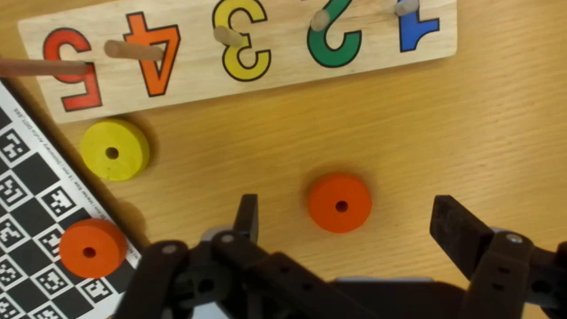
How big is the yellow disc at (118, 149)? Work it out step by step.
Physical span ≈ 3.8 cm
Edges: (80, 149), (149, 149)
Span in the image = 149 − 80 = 69 px
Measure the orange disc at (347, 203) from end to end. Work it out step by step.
Physical span ≈ 3.7 cm
Edges: (308, 203), (371, 203)
Span in the image = 371 − 308 = 63 px
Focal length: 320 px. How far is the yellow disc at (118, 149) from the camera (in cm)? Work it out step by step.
Depth = focal length × physical span / span in the image = 320 × 3.8 / 69 = 17.6 cm
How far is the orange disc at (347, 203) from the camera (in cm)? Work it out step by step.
Depth = focal length × physical span / span in the image = 320 × 3.7 / 63 = 18.8 cm
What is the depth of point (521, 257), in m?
0.103
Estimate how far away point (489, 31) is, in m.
0.169
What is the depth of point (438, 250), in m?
0.209
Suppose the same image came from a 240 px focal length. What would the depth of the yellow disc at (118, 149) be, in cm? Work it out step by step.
Depth = focal length × physical span / span in the image = 240 × 3.8 / 69 = 13.2 cm
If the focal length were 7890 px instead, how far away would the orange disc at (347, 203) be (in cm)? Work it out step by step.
Depth = focal length × physical span / span in the image = 7890 × 3.7 / 63 = 463.4 cm
